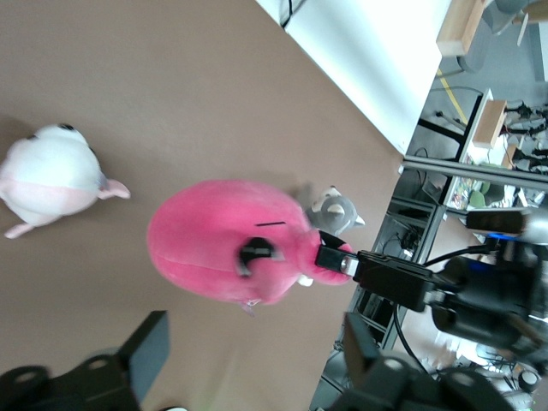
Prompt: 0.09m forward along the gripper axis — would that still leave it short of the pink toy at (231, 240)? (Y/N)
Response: Y

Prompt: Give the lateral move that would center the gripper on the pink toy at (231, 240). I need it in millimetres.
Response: From here, 38mm left.

